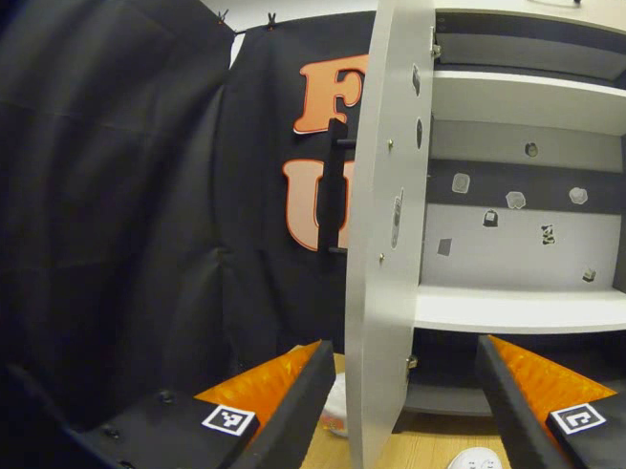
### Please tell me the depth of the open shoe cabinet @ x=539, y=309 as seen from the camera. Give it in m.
0.433 m

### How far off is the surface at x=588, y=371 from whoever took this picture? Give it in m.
0.397 m

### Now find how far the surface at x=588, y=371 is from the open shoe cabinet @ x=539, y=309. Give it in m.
0.249 m

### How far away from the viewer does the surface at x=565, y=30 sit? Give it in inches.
12.0 in

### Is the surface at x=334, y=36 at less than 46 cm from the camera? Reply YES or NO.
NO

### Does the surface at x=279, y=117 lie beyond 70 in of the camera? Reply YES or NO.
NO

